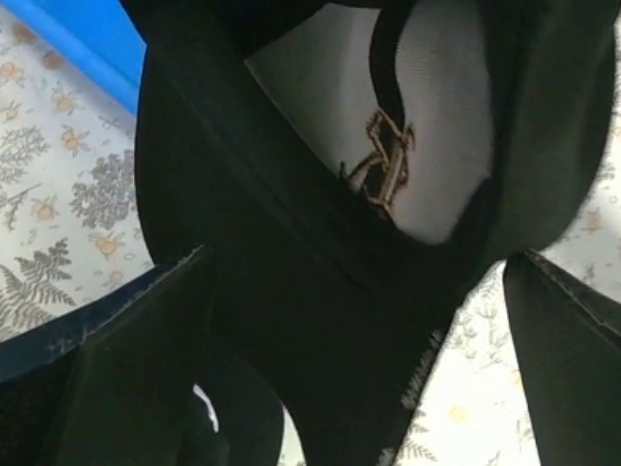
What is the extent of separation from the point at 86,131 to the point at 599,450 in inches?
19.96

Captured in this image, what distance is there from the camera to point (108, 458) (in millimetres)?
97

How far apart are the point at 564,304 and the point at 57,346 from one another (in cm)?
8.2

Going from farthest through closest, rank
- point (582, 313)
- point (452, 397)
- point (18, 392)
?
point (452, 397), point (582, 313), point (18, 392)

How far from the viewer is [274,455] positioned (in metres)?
0.44

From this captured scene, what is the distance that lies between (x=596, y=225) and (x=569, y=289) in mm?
438

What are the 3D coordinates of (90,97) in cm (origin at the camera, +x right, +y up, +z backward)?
(-18.5, 11.6, -53.4)

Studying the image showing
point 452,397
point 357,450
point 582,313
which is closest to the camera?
point 582,313

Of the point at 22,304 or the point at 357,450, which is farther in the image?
the point at 22,304

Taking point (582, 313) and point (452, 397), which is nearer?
point (582, 313)

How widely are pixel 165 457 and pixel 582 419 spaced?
77 mm

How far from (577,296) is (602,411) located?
0.079 feet

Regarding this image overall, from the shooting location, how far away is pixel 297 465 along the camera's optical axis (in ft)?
1.54

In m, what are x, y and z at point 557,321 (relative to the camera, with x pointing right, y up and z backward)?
(0.045, -0.016, -0.110)

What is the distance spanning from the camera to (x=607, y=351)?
0.283 feet

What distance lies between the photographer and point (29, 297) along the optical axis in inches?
19.65

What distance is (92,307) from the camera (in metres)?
0.11

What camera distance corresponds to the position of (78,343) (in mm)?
93

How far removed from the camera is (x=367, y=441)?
0.552ft

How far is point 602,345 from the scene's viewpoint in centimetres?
8.8

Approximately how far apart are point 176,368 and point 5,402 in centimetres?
5.7

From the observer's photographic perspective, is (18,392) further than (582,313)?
No

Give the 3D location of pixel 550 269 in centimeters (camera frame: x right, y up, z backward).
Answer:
(5.0, -0.8, -12.5)
